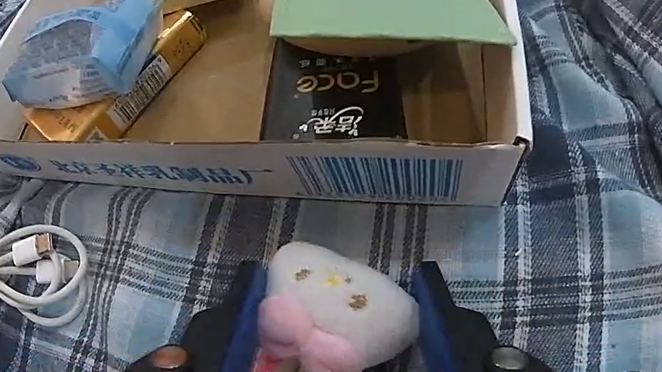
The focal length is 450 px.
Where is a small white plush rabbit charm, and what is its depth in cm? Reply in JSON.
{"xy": [339, 315], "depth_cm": 10.4}
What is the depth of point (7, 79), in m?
0.15
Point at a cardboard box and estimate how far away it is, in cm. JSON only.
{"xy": [267, 170], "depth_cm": 13.2}
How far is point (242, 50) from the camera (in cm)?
19.6
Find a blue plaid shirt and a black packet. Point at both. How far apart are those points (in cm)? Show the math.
Blue plaid shirt: pixel (629, 250), depth ≈ 11.7 cm
Black packet: pixel (332, 98), depth ≈ 14.5 cm
Gap in the image plane ≈ 10.6 cm
Depth gap = 14.5 − 11.7 = 2.8 cm
Straight-line distance = √(gap in the image plane² + depth gap²) = √(10.6² + 2.8²) = 11.0 cm
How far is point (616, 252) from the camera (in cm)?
12.0
